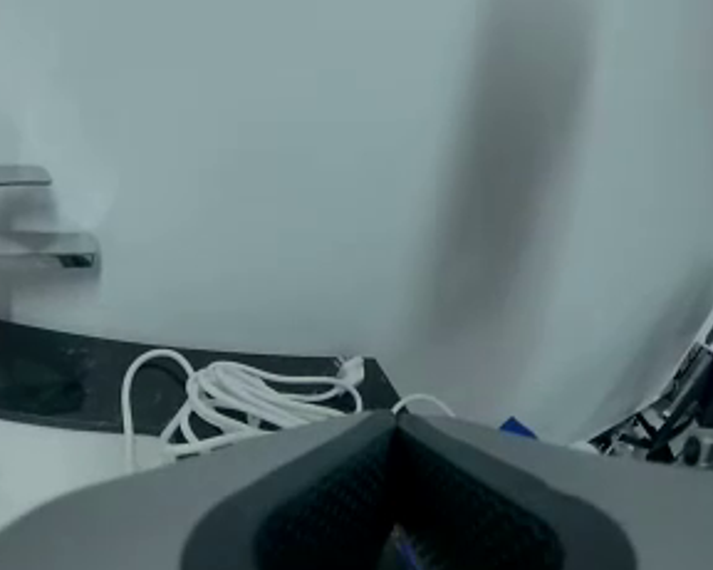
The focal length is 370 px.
Out of the spot at 691,452 and the spot at 283,350, which one is the farther away?
spot at 283,350

Depth ordering question: the spot at 352,263 in front of the spot at 479,345 relative to the camera? (Y/N)
Y

The spot at 627,249: how much farther than the spot at 219,325 in centimeters? No need to be exact.
34

Please tell me the depth of the spot at 701,16 as seen from the camera. [centimeters] No need to be exact.
45

For the log: distance between the spot at 691,452 and the spot at 627,249 in centimeters? No need to be exact.
82

In three-dimensional space, how far apart are the spot at 479,345 and the spot at 352,263 in centimeters? No need to be exact.
38

